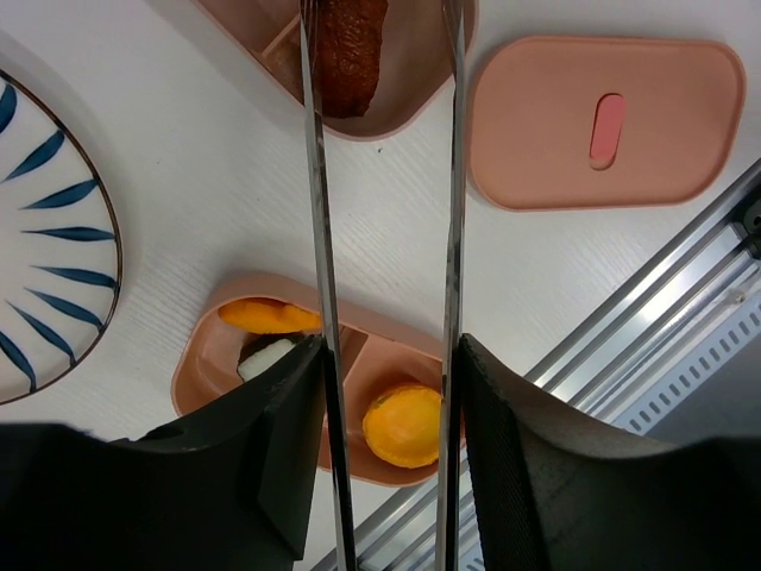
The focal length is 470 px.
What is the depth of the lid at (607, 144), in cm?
28.8
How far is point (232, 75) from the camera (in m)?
0.24
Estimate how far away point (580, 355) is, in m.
0.36
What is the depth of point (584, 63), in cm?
27.4
